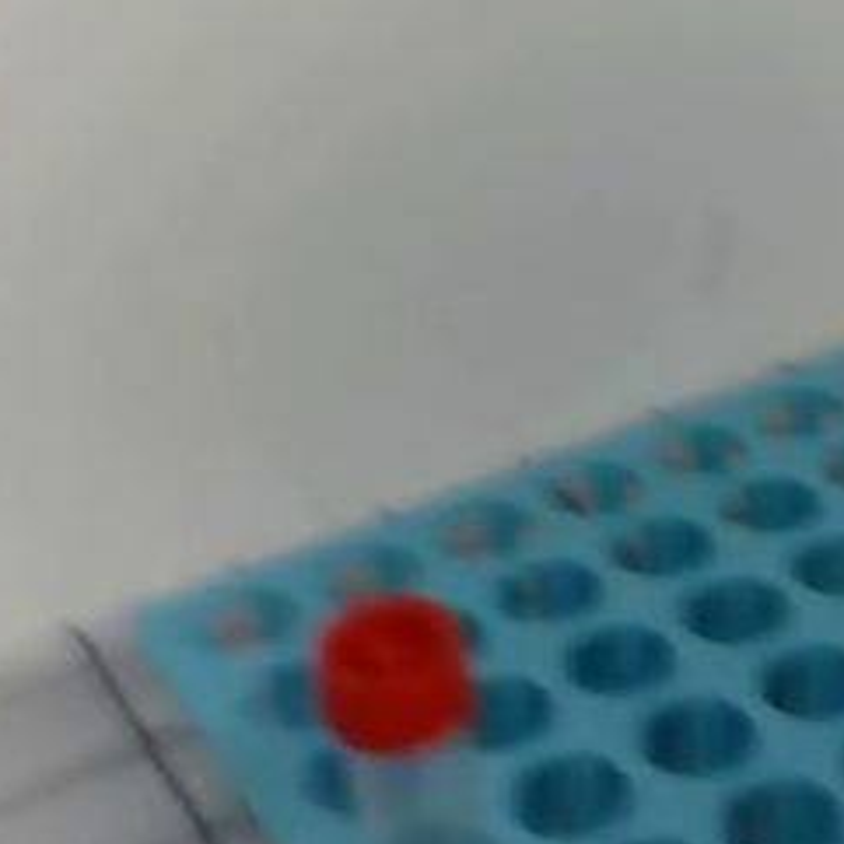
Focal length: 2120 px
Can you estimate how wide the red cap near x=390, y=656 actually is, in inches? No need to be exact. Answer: 1
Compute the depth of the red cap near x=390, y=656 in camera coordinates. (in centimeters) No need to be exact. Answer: 43
